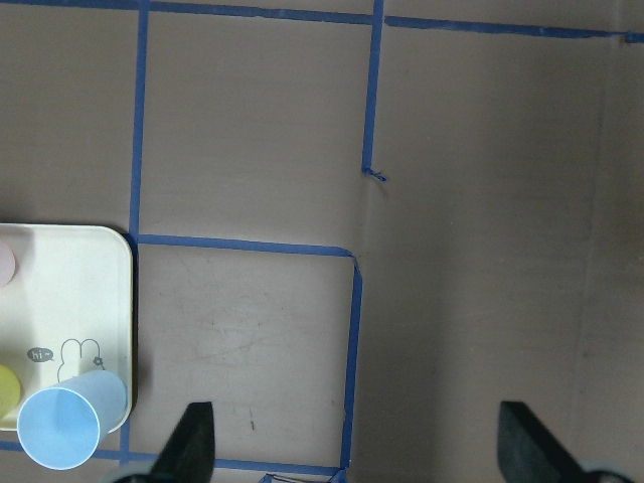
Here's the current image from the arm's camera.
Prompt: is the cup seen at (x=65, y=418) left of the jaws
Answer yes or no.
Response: yes

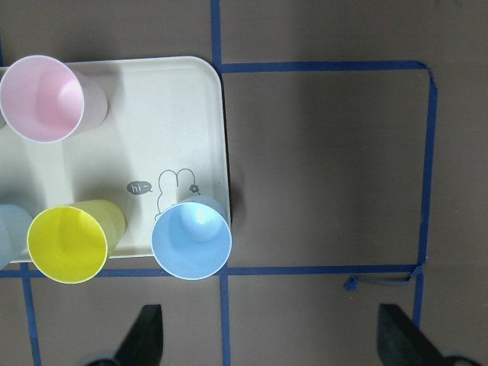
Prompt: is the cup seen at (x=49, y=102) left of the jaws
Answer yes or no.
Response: yes

